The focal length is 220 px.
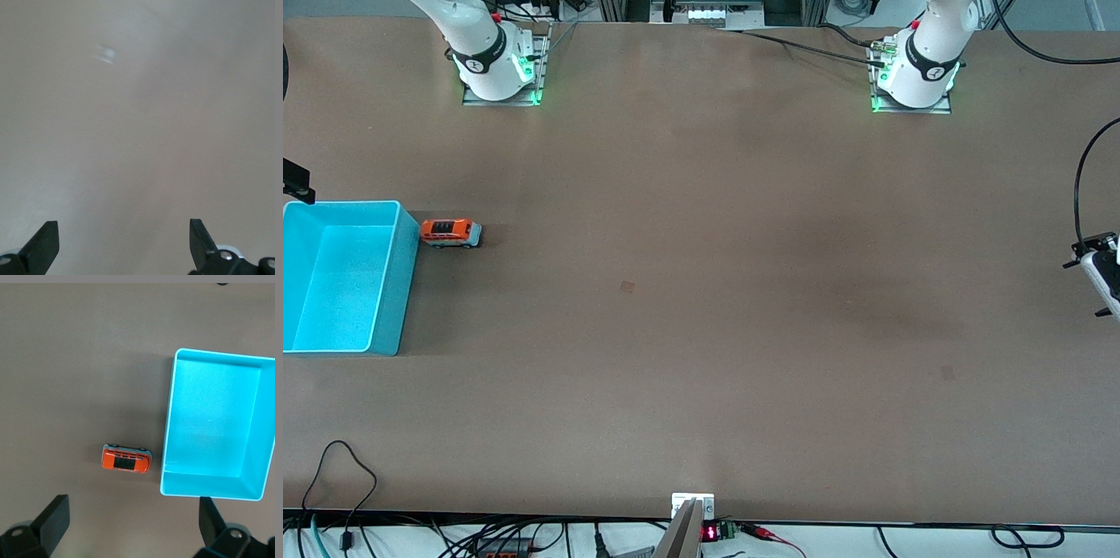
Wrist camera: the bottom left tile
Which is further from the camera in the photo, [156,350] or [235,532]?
[156,350]

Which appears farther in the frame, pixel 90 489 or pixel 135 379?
pixel 90 489

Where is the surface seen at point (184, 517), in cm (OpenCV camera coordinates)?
(13.4, 27.5, 61.7)

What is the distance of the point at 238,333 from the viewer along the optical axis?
1.679 ft

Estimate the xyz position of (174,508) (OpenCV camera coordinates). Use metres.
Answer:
(0.104, 0.248, 0.613)

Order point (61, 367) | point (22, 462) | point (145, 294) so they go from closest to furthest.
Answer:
point (145, 294) → point (61, 367) → point (22, 462)

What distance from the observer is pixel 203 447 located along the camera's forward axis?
0.569 meters

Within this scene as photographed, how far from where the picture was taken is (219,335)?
514 mm

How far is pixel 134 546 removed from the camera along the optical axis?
2.103ft

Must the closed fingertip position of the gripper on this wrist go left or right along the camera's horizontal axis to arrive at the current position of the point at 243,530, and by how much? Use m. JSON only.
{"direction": "right", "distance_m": 0.052}

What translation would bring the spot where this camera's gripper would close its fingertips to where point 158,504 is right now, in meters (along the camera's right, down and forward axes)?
(0.058, 0.171, 0.447)

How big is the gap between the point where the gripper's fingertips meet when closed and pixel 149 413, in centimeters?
40.4

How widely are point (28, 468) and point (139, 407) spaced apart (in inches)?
13.16

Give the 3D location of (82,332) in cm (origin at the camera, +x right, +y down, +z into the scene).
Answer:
(-12.8, -20.6, 52.3)

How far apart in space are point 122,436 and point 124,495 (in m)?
0.170

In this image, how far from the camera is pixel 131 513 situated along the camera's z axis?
24.35 inches

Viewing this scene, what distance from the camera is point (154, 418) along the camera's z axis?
1.840 ft

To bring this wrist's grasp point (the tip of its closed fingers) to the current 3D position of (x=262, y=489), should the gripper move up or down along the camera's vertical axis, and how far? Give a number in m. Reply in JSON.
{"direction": "down", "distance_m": 0.098}

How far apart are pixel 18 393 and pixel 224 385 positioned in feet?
1.662

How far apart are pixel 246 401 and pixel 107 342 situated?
0.370 meters

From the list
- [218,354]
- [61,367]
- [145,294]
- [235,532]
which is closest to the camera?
[235,532]

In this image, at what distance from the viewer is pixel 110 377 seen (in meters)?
0.542

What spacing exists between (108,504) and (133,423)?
0.781ft

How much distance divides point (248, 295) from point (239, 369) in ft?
0.550

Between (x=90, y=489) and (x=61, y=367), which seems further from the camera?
(x=90, y=489)

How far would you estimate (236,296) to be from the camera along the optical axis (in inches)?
19.51

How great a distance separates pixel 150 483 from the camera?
0.598m
